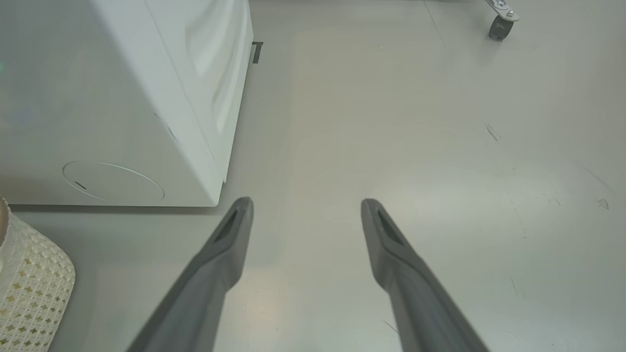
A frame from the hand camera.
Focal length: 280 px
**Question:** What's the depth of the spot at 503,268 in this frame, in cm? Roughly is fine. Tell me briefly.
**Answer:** Roughly 34 cm.

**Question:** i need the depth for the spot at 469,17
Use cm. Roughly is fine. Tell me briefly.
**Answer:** The camera is 67 cm from the spot at 469,17.

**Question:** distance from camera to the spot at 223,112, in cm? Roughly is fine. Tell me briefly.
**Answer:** Around 36 cm.

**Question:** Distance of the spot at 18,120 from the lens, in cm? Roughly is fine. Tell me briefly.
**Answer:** About 20 cm.

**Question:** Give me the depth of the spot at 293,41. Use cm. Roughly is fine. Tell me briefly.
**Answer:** Estimated at 59 cm.

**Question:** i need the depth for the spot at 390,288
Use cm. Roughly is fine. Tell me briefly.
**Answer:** 8 cm from the camera.

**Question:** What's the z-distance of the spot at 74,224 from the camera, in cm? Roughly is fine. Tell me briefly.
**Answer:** Roughly 34 cm.

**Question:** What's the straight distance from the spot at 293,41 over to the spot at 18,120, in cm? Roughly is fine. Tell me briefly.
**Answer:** Around 49 cm, point to point.

